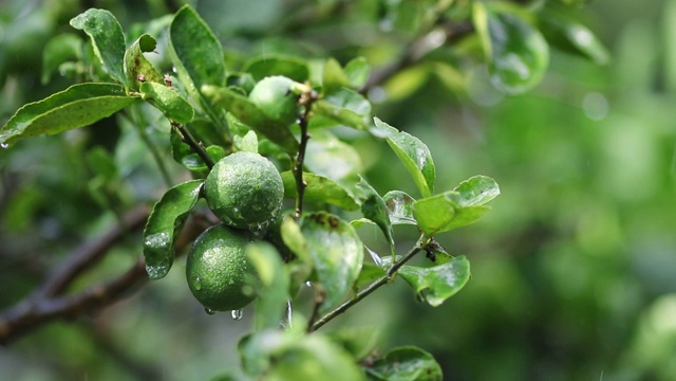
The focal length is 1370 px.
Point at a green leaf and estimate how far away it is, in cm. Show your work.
Pixel: (333, 254)
Edge pixels: (323, 212), (341, 298)
Apparent span = sqrt((341 - 323)^2 + (298 - 212)^2) = 88 px
Physical span ≈ 3.8 cm
Depth = focal length * physical span / apparent span = 1370 * 3.8 / 88 = 59.2 cm
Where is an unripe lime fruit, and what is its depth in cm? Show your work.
Pixel: (221, 269)
Edge pixels: (220, 224), (222, 310)
Apparent span = sqrt((222 - 220)^2 + (310 - 224)^2) = 86 px
Physical span ≈ 4.1 cm
Depth = focal length * physical span / apparent span = 1370 * 4.1 / 86 = 65.3 cm
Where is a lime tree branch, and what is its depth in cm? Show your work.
Pixel: (372, 286)
Edge pixels: (308, 330), (430, 240)
Apparent span = sqrt((430 - 308)^2 + (330 - 240)^2) = 152 px
Physical span ≈ 7.2 cm
Depth = focal length * physical span / apparent span = 1370 * 7.2 / 152 = 64.9 cm
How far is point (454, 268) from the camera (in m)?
0.642
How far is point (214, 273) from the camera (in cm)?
64.8
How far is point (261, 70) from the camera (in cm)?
82.0
